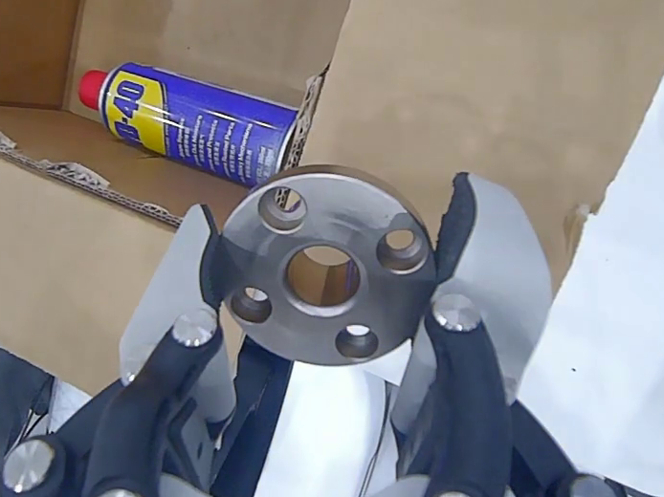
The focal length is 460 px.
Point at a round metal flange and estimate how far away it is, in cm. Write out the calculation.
Position in the image: (333, 272)
Edges: (227, 270), (433, 260)
Size in the image = √((433 - 227)² + (270 - 260)²) = 206 px
Actual size ≈ 5.1 cm
Distance = focal length · actual size / size in the image = 460 · 5.1 / 206 = 11.4 cm
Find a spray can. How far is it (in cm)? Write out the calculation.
Position in the image: (227, 133)
Edges: (170, 157), (193, 80)
Size in the image = √((193 - 170)² + (157 - 80)²) = 80 px
Actual size ≈ 5.9 cm
Distance = focal length · actual size / size in the image = 460 · 5.9 / 80 = 33.9 cm
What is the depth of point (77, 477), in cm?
7.4
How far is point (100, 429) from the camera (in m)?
0.073
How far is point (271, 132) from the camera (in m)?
0.305
